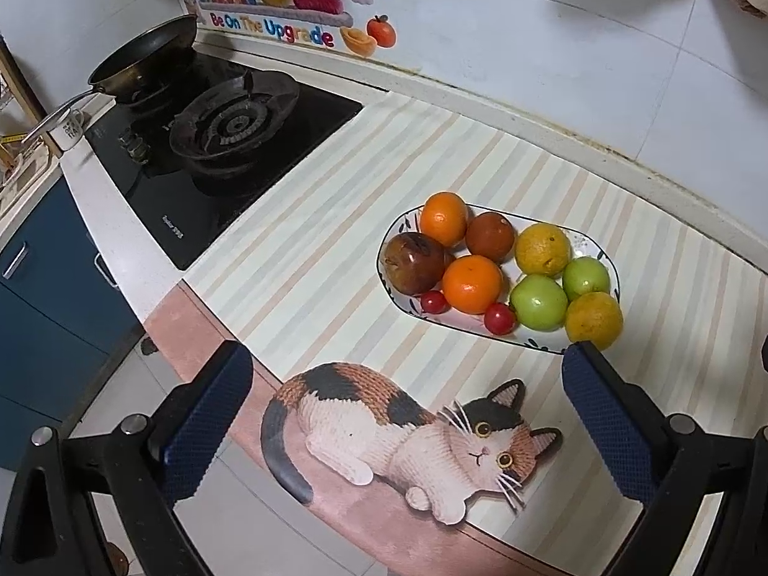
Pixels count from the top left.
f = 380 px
The picture puts the frame-center fruit plate at a depth of 36cm.
In reality, the brown fruit near (414, 262) is 7cm wide.
By my estimate, the brown fruit near (414, 262) is 38cm from the camera.
